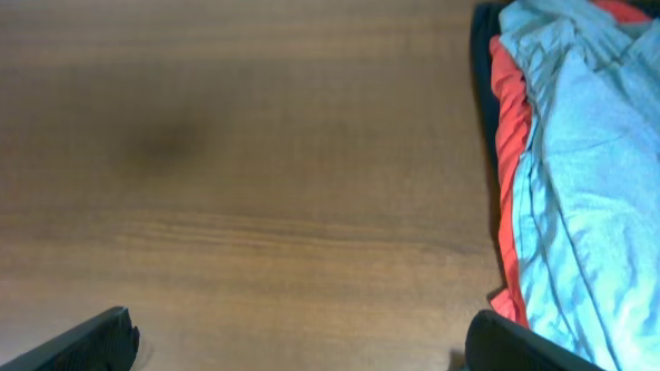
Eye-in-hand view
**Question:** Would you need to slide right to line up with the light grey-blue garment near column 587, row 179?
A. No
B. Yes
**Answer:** B

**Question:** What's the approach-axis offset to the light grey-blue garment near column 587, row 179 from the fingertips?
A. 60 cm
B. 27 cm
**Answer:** B

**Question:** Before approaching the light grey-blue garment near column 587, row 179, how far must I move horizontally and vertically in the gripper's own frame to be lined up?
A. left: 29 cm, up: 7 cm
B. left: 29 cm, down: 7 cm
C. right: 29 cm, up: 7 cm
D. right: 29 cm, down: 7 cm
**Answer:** D

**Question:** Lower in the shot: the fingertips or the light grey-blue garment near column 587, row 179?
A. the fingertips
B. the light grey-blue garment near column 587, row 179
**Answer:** A

